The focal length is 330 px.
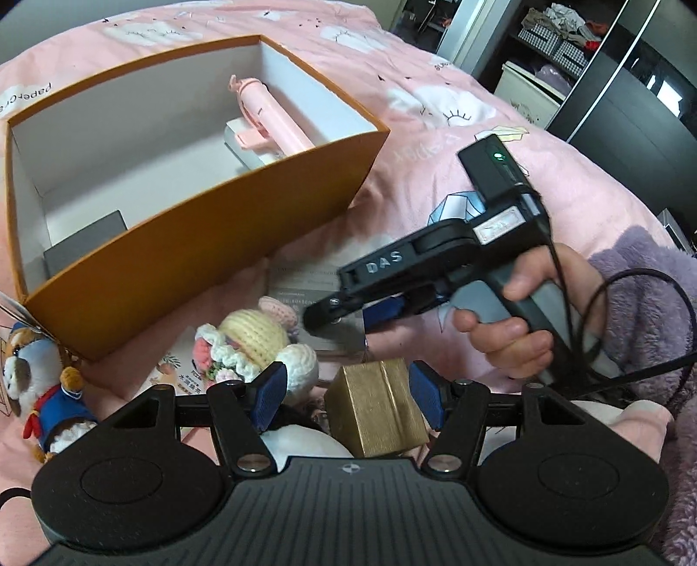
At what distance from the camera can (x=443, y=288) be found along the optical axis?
0.731 feet

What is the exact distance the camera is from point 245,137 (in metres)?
0.292

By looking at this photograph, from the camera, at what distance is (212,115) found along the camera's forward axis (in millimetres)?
342

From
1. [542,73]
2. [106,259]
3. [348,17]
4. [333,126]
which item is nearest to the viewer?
[106,259]

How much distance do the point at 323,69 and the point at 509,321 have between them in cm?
39.9

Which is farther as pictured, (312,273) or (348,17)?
(348,17)

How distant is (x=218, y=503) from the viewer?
46 millimetres

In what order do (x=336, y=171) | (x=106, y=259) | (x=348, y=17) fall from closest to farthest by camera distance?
(x=106, y=259) → (x=336, y=171) → (x=348, y=17)

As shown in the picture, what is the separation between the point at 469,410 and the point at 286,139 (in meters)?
0.284

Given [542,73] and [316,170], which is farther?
[542,73]

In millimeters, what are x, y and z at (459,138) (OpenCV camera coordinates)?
(117, -164, 306)

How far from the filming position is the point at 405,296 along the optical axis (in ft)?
0.828

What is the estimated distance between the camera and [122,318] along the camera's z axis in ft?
0.611

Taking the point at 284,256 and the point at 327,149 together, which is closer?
the point at 327,149

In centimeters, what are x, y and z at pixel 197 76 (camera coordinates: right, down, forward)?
(-17.0, -24.0, 27.5)

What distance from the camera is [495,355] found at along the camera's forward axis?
206mm

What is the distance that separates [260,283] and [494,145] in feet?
0.716

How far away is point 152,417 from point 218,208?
0.480ft

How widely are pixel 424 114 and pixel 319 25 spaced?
64.7cm

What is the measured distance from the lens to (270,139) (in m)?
0.299

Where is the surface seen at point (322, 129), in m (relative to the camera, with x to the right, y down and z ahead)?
(-0.028, -0.166, 0.304)

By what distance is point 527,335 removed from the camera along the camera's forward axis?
0.191 metres

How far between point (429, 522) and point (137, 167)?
1.263ft
